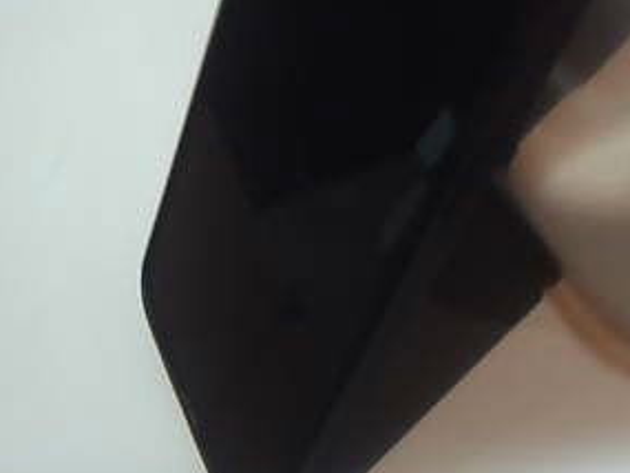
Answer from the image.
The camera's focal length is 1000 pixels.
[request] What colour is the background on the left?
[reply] The background on the left is a pale greyish white.
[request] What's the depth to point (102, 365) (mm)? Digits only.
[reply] 271
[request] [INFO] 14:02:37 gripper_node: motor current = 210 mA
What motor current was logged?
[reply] The logged motor current was 210 mA.
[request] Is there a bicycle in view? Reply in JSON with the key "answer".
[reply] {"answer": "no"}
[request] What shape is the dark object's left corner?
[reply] A rounded, blunt point
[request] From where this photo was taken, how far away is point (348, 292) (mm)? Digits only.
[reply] 165
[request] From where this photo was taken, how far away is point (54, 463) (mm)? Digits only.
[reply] 273
